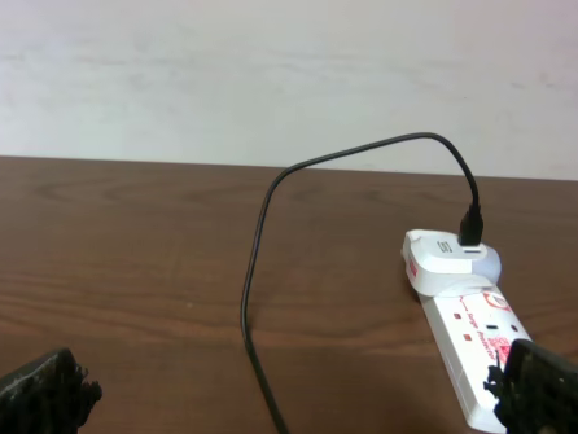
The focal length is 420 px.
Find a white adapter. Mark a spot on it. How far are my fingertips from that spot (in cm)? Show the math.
Where the fingertips would meet: at (281, 385), depth ≈ 9.5 cm
White adapter: at (451, 270), depth ≈ 32.8 cm
Ahead = object depth − fingertip depth = 32.8 − 9.5 = 23.3 cm
Right of the fingertips ≈ 13.2 cm
Down from the fingertips ≈ -0.4 cm
Total distance = √(ahead² + right² + down²) = √(23.3² + 13.2² + (-0.4)²) = 26.8 cm
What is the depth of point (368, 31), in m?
0.53
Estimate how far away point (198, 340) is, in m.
0.33
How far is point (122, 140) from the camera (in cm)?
61.0
